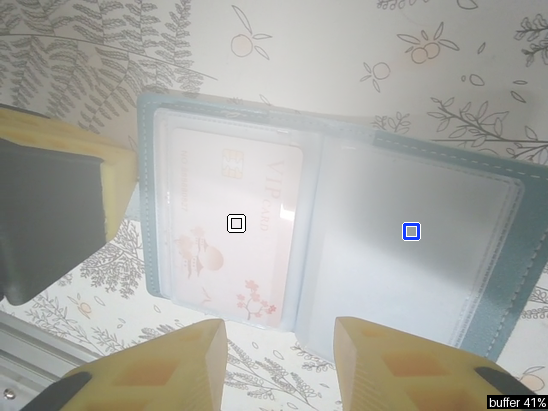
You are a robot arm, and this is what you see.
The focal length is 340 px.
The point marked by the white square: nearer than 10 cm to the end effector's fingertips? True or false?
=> true
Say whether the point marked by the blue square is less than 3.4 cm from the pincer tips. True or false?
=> false
